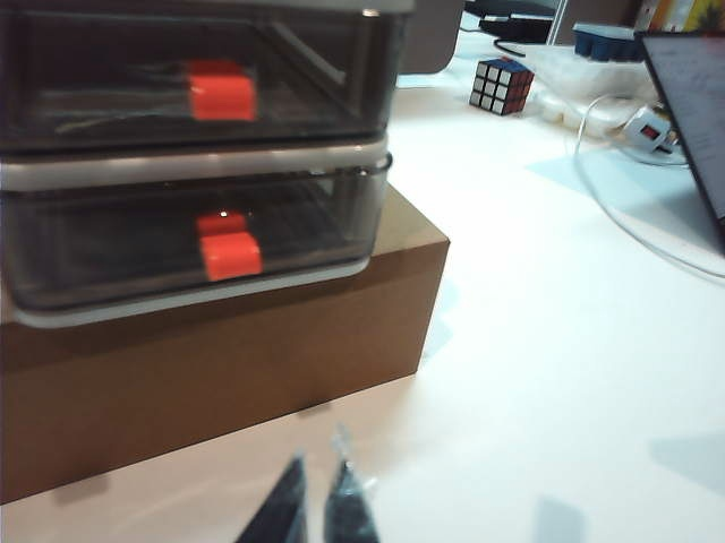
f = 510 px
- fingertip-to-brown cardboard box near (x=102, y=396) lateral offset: 10.2cm to the left
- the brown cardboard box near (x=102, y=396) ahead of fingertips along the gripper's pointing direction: 9.5cm
